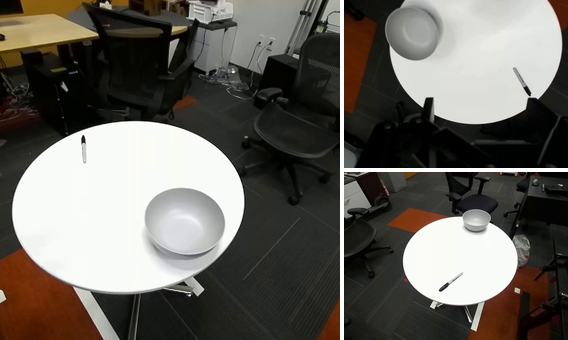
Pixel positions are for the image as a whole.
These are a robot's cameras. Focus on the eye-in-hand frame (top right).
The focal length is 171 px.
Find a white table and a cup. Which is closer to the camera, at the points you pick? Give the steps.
White table: pixel (474, 81), depth ~ 66.6 cm
Cup: pixel (397, 35), depth ~ 57.7 cm
Comparison: 57.7 < 66.6
Answer: cup
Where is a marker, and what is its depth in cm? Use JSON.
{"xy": [522, 81], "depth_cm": 62.6}
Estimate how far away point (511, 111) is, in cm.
71.1
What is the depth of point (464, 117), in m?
0.78
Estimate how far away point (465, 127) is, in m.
1.77
